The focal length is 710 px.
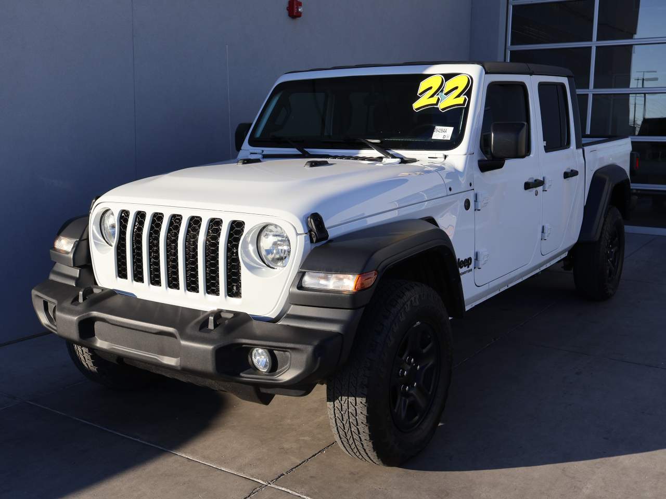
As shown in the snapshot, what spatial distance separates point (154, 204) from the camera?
3.17 meters

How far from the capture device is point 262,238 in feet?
9.62

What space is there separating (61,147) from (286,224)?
2.97m

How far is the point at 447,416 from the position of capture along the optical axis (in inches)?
148

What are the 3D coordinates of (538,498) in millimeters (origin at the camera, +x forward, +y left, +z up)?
(2961, -859, -1039)

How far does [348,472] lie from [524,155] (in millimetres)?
1928

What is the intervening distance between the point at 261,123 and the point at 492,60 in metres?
7.28

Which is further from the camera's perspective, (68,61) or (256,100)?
(256,100)

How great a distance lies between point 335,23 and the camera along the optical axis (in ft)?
25.9

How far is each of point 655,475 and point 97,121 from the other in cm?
438

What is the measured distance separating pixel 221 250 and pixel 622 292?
14.8 ft

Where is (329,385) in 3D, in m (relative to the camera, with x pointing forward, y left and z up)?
(2.96, 0.01, -0.57)

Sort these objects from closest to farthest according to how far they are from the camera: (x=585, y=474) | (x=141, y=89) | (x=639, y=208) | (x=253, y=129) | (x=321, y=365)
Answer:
1. (x=321, y=365)
2. (x=585, y=474)
3. (x=253, y=129)
4. (x=141, y=89)
5. (x=639, y=208)

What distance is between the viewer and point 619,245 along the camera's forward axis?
6.09m

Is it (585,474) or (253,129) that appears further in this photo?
(253,129)

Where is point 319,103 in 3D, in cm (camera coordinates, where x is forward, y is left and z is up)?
(446, 8, 92)

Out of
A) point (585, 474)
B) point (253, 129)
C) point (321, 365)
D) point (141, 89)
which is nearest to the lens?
point (321, 365)

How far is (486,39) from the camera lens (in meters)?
10.9

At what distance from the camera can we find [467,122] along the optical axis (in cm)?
391

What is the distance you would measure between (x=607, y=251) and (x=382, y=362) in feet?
11.5

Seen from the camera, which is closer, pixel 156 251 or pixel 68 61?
pixel 156 251

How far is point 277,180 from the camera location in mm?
3312

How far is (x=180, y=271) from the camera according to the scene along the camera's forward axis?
304 cm
